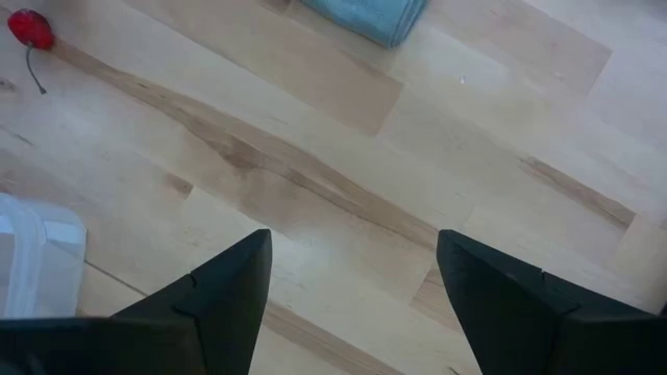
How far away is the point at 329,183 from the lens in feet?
0.777

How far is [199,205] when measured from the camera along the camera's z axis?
0.239 m

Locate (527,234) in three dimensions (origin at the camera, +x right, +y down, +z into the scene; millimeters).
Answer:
(135, 33, 234)

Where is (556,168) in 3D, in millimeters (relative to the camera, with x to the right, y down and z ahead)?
(154, -13, 232)

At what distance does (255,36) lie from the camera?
235 millimetres

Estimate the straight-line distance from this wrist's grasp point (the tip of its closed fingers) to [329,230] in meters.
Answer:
0.130

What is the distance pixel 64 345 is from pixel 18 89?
0.297m

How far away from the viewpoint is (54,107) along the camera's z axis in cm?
24.0

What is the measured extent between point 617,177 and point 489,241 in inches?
3.85

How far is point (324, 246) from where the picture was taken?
0.781 feet

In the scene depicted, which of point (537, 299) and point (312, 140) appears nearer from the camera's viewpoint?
point (537, 299)

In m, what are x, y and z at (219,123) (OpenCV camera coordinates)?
(-0.079, -0.044, 0.237)

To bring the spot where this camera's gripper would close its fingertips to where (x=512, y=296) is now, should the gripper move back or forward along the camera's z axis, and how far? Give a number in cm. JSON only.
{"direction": "back", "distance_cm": 3.7}

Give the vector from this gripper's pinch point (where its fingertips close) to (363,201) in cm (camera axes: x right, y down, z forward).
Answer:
(1.1, -0.8, 12.7)

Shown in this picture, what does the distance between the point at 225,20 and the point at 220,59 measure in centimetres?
2.8

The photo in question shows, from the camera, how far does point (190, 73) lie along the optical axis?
237 millimetres

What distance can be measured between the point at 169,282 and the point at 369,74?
20.4cm

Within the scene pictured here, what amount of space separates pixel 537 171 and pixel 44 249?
307 mm

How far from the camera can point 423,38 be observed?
0.233 m

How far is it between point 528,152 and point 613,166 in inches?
2.31

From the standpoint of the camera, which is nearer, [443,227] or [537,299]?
[537,299]

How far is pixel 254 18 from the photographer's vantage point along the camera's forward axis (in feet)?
0.771

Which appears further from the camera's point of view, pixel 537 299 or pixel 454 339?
pixel 454 339

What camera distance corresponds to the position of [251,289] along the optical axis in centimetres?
8.3

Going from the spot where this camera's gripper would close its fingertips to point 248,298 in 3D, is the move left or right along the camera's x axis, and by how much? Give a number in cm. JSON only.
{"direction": "left", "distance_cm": 3.0}
